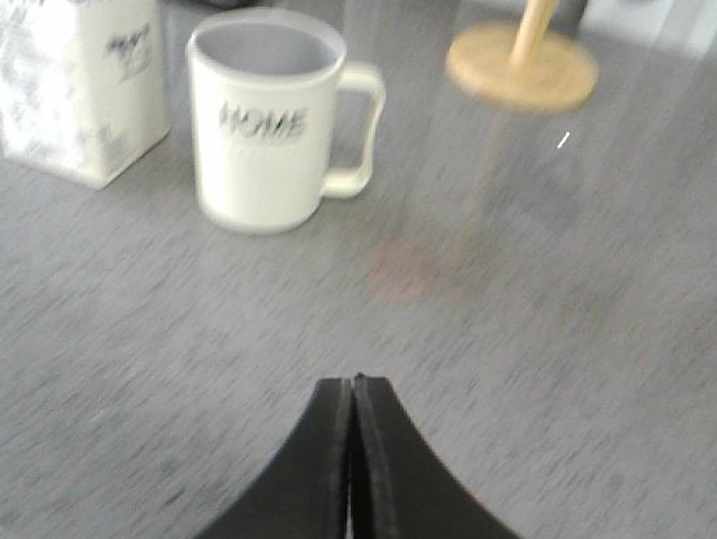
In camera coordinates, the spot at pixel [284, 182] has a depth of 36.2 centimetres.
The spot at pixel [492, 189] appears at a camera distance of 44.9 centimetres.
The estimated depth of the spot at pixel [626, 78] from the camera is 60.3 centimetres.
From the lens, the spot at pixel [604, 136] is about 52.5 centimetres away.
